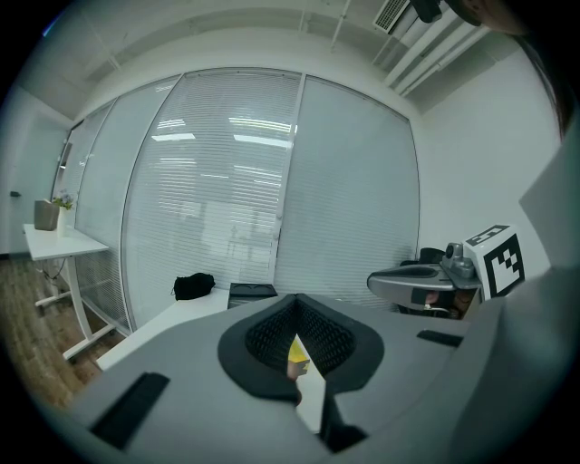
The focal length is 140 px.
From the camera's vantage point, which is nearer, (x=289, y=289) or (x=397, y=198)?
(x=289, y=289)

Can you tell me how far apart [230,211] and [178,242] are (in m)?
0.35

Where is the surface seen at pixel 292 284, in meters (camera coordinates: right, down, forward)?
(0.006, 0.293, 0.711)

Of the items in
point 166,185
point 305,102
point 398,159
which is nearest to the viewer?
point 166,185

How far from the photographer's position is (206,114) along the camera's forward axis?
64.9 cm

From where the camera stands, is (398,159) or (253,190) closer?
(253,190)

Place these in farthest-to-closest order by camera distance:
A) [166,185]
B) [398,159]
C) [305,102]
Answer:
[398,159] → [305,102] → [166,185]

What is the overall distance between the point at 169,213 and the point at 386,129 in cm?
166.8

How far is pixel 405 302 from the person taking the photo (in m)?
0.11

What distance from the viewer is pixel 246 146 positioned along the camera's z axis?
68.7cm

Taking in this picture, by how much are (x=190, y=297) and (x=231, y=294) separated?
0.681 ft

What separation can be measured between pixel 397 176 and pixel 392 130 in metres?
0.46

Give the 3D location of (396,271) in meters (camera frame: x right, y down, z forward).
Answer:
(0.138, 0.054, 0.149)

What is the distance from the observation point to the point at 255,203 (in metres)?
0.69

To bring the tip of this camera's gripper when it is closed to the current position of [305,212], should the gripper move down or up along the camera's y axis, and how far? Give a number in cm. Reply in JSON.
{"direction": "up", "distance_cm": 14.8}

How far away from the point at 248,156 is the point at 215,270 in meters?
0.65

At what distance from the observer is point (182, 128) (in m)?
0.63

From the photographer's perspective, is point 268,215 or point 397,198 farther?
point 397,198

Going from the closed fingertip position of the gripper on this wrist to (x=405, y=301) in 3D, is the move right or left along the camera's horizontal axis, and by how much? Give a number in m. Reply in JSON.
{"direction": "right", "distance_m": 0.117}

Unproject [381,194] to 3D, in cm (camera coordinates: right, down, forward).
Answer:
(60.1, -23.9, 80.3)

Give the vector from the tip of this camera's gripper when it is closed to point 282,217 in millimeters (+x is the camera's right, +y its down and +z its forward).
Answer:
(-54, -117, 594)

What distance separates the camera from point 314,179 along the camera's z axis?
0.74 metres

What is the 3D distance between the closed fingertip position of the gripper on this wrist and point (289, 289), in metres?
0.66

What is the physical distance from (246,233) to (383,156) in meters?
1.07

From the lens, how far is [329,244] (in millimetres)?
744

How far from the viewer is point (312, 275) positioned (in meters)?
0.73

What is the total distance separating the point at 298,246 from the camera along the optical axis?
2.358 ft
